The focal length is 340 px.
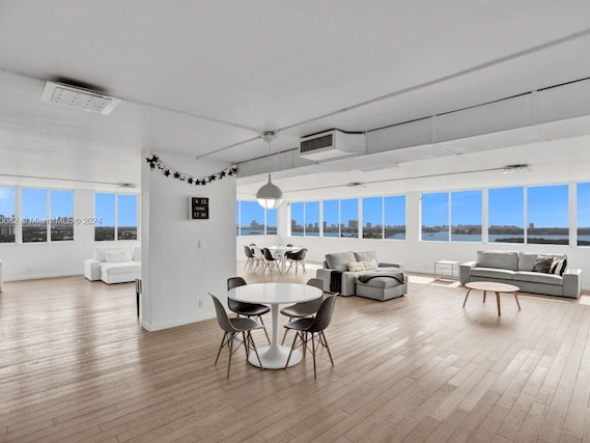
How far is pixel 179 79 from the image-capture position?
2384mm

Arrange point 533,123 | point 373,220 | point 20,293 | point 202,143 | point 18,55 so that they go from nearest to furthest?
point 18,55, point 533,123, point 202,143, point 20,293, point 373,220

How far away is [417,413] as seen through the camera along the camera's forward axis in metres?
2.60

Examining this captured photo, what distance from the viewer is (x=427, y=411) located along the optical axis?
2626 mm

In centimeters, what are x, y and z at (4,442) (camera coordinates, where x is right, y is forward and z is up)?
(-195, 235, -149)

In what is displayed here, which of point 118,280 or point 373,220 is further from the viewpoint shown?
point 373,220

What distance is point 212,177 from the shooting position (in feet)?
17.1

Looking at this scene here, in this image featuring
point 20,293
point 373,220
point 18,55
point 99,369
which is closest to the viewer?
point 18,55

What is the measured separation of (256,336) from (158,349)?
46.6 inches

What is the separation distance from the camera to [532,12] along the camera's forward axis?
1.58 meters

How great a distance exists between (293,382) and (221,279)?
2.55m

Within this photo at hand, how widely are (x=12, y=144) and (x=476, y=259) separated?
30.7ft

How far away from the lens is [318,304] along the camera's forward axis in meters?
4.09

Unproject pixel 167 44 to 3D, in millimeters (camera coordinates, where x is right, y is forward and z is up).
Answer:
(-708, 1912, 987)

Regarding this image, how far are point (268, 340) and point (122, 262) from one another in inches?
244

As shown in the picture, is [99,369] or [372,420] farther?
[99,369]

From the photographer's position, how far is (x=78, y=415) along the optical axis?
2662 mm

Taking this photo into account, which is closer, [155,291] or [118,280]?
[155,291]

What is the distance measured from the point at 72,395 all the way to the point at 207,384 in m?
1.13

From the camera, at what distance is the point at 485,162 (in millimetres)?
5457

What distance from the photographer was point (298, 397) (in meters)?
2.85

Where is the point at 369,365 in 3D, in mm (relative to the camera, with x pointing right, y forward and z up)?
(772, 3480, -1487)

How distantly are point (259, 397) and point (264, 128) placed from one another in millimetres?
2542
